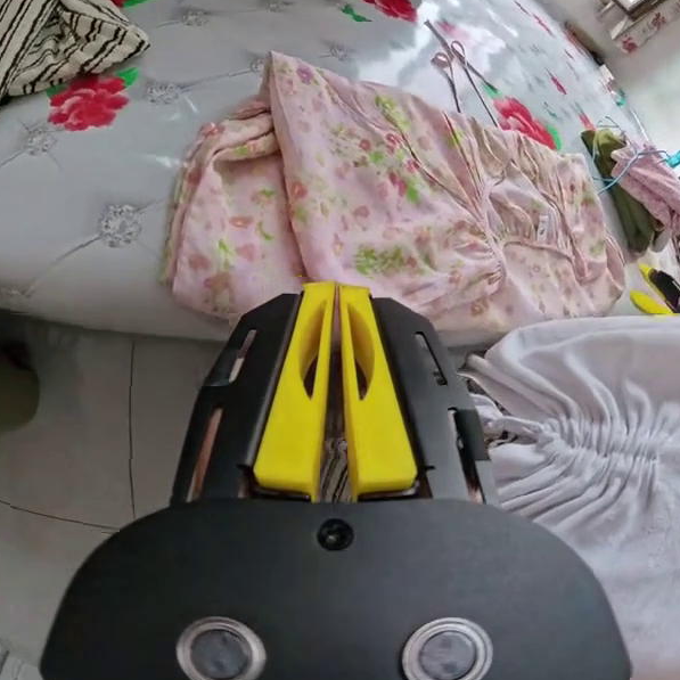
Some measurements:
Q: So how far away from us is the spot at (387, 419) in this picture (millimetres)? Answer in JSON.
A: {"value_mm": 78}
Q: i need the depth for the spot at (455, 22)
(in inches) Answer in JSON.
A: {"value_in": 17.4}
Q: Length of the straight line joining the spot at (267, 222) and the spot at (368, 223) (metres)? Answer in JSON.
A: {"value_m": 0.092}
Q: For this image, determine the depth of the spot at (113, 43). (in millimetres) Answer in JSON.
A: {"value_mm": 170}
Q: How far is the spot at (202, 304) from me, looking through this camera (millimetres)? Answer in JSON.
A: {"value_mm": 212}
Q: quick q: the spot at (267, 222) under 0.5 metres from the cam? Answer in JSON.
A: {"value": true}
